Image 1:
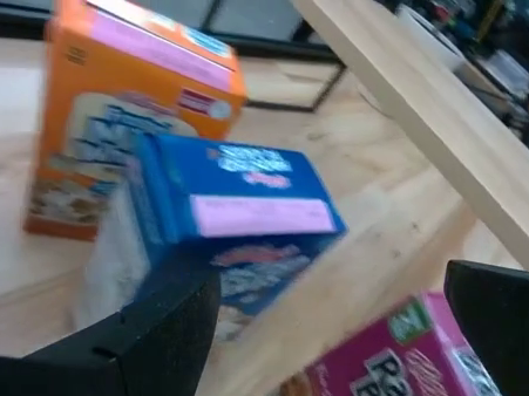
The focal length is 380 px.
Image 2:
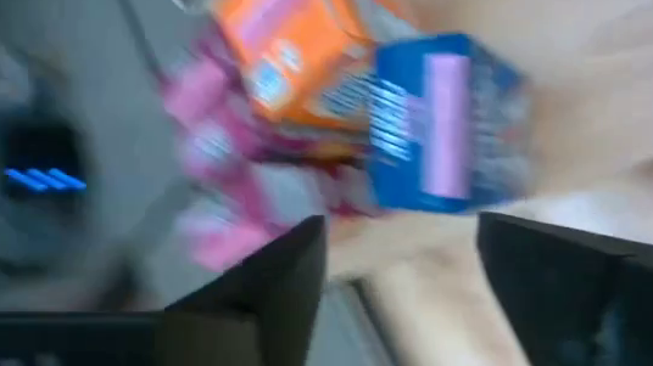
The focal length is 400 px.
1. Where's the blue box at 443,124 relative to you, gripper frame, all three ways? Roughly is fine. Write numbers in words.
Twenty-four millimetres to the right / fourteen millimetres up / sixty-six millimetres forward
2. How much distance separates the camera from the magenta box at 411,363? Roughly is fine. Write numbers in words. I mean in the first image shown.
One hundred forty-nine millimetres
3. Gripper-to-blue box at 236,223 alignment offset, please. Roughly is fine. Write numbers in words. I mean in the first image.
Twenty-nine millimetres to the left / eleven millimetres up
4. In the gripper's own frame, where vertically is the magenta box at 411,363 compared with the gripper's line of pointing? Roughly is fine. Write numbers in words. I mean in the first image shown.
Fifty-one millimetres down
